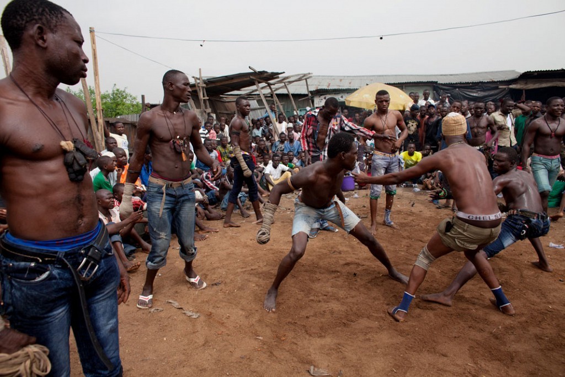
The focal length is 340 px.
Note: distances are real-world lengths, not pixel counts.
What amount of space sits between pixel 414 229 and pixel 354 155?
3354 mm

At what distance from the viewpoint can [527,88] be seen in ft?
52.1

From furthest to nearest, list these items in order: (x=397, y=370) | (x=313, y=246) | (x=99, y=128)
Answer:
(x=99, y=128) → (x=313, y=246) → (x=397, y=370)

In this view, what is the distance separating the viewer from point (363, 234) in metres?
3.79

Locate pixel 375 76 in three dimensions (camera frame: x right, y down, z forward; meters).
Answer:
(6.92, -8.34, 25.17)

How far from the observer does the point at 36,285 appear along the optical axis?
62.0 inches

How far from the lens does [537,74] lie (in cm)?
1541

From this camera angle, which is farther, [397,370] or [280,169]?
[280,169]

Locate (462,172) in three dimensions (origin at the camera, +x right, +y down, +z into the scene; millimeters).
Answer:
(1675, -149, 3143)

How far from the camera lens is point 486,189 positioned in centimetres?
314

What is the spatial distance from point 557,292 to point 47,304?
4766 mm

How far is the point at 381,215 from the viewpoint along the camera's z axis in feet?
23.2

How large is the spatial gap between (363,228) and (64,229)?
9.70 feet

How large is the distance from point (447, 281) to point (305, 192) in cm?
208

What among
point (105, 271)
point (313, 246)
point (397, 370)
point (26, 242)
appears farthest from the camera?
point (313, 246)

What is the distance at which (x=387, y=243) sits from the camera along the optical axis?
5449mm

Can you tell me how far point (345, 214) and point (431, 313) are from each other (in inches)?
52.0

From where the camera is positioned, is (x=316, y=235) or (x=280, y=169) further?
(x=280, y=169)

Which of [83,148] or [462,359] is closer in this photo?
[83,148]

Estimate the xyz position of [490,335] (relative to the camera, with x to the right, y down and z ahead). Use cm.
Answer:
(189, 134, 307)

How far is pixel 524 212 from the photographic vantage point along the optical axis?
3.81 metres

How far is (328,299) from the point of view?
375cm

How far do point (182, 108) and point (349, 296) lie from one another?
9.34ft
